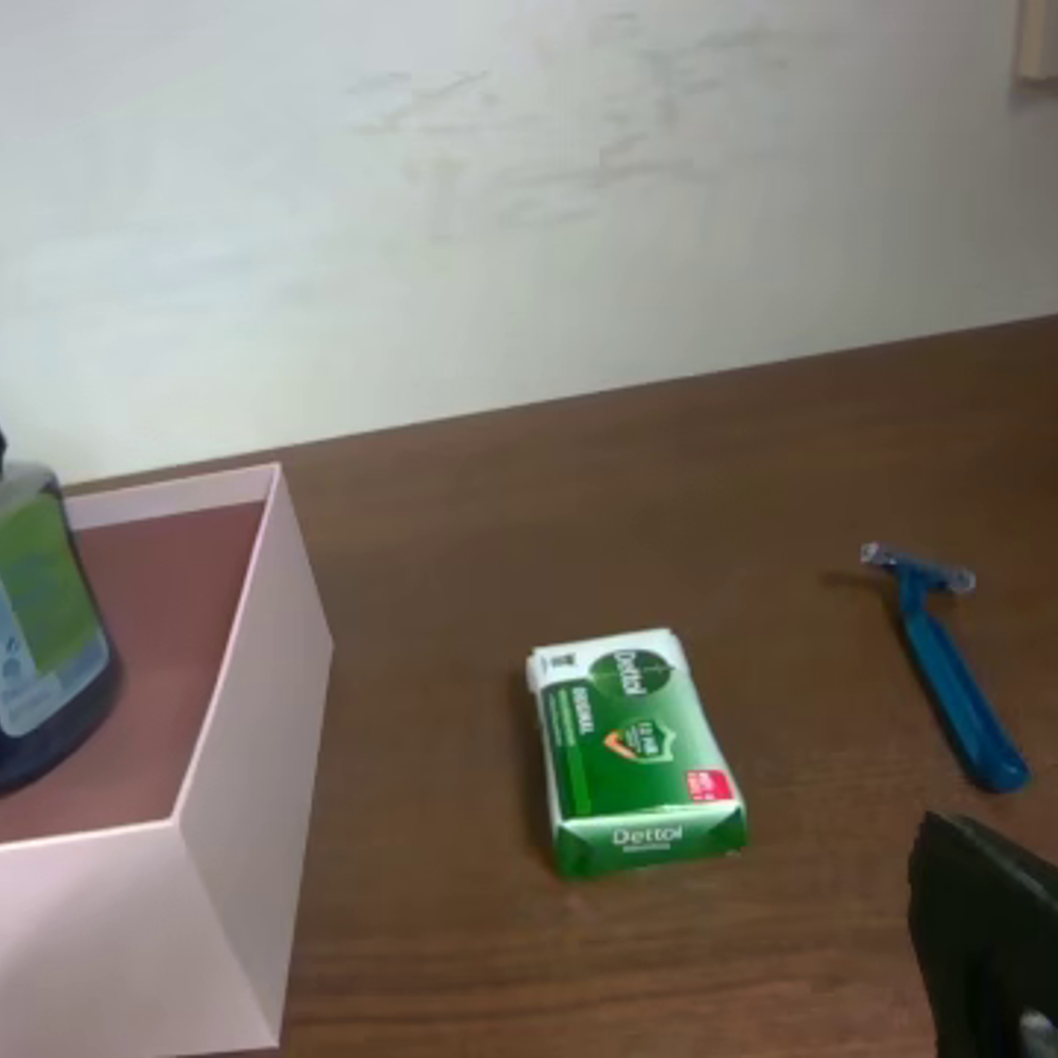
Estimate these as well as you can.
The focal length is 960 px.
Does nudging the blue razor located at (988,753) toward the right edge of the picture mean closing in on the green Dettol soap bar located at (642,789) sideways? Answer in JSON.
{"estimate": "no"}
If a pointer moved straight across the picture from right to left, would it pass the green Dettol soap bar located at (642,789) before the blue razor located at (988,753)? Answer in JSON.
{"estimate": "no"}
